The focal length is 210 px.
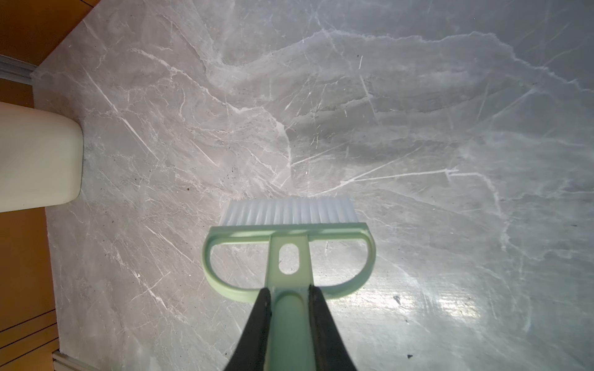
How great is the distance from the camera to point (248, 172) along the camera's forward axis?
10.62 inches

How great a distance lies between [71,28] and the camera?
49.6 centimetres

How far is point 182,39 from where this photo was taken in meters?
0.32

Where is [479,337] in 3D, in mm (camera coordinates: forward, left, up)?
(174, -158, -123)

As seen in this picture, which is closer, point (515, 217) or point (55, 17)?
point (515, 217)

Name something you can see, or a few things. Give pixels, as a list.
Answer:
- pale green brush (289, 244)
- white bristles (290, 210)

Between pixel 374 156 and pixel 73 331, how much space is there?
772mm

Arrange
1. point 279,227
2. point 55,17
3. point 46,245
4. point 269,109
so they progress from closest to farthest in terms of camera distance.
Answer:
point 279,227, point 269,109, point 55,17, point 46,245

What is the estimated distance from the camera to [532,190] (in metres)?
0.16

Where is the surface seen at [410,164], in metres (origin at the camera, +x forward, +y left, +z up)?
(0.192, -0.111, 0.013)

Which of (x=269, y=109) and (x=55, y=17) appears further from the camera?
(x=55, y=17)

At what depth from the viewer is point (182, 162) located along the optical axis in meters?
0.32

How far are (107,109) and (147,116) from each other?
130 mm

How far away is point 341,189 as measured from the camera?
21.9cm

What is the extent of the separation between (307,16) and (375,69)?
0.10 m

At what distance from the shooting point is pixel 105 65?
0.41m

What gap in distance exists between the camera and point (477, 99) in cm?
17.0

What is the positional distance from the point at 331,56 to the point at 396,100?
0.08 meters
